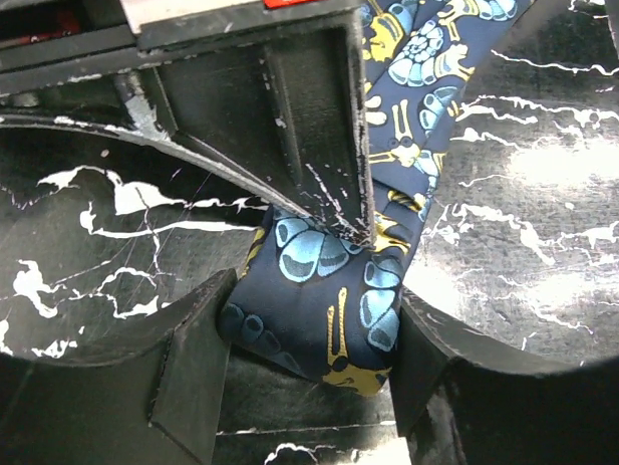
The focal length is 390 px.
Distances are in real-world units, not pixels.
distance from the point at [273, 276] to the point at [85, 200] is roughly 0.084 meters
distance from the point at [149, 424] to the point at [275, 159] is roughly 0.079 meters
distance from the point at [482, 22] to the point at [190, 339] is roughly 0.197 meters
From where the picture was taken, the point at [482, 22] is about 0.189 meters away.
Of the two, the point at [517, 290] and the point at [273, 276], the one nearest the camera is the point at [273, 276].
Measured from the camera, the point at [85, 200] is 0.153 meters away.
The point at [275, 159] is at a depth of 0.122 meters.
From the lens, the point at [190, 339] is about 0.091 meters away.
